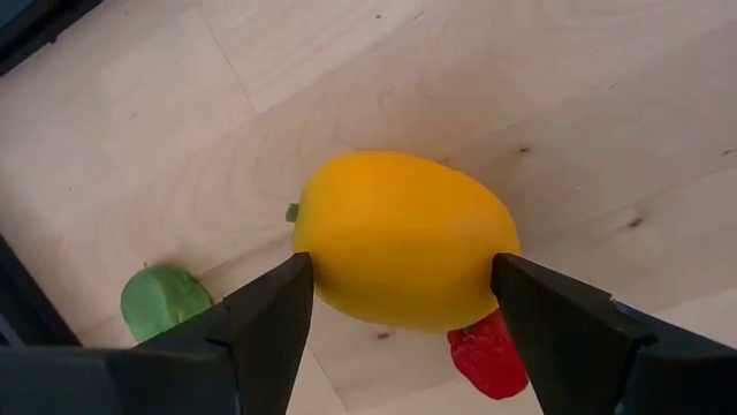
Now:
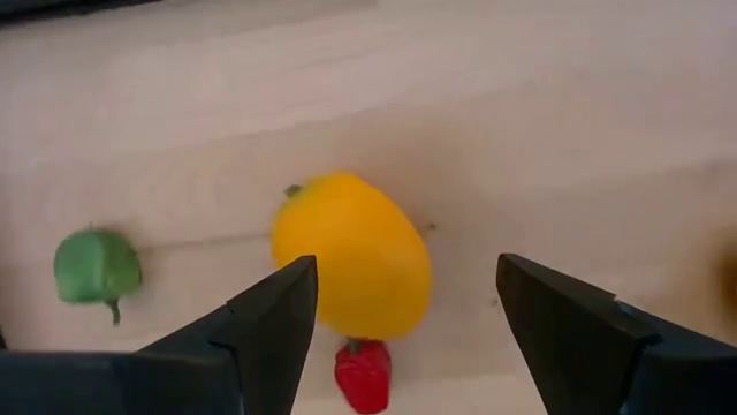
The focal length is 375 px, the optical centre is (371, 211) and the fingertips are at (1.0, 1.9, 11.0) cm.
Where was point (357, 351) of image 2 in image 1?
[472, 329]
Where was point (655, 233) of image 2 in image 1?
out of view
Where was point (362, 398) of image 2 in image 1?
[490, 381]
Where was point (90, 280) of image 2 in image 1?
[161, 320]
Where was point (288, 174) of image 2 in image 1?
[318, 151]
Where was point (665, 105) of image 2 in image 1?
out of view
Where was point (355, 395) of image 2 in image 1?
[481, 379]
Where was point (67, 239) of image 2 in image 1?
[126, 287]
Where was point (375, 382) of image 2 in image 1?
[504, 360]
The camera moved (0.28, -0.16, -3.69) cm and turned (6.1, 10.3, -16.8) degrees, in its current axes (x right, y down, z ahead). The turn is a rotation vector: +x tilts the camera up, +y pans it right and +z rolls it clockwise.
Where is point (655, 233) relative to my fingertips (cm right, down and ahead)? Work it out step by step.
In image 1: out of view, so can't triangulate
Estimated depth ≈ 18.5 cm
Right of the camera ≈ 14.2 cm
Down from the camera ≈ 1.1 cm
Offset = (right, down, depth) - fingertips = (14.2, 1.1, 18.5) - (1.0, 1.9, 11.0) = (13.2, -0.8, 7.5) cm
Between the fingers? no
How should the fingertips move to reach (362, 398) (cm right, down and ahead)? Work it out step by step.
In image 1: (490, 381)
Lens distortion: small
With the camera's turn undone = (490, 381) rotated by (-6.1, -10.3, 16.8) degrees = (364, 444)
Shift in y = 444 - 398 = 46 px
Pixels from centre = 444 - 211 = 233 px
Depth = (focal length × move down - pixels from centre × move ahead) / shift = (375 × (-0.16) - 233 × (-3.69)) / 46 = (-60 - (-859.77)) / 46 = 799.77 / 46 = 17.4 cm
Right of the camera = (x - centre x) × depth / focal length = (362 - 371) × 17.4 / 375 = -0.4 cm
Down from the camera = (y - centre y) × depth / focal length = (398 - 211) × 17.4 / 375 = 8.7 cm
Offset = (right, down, depth) - fingertips = (-0.4, 8.7, 17.4) - (1.0, 1.9, 11.0) = (-1.4, 6.8, 6.4) cm
Between the fingers? no
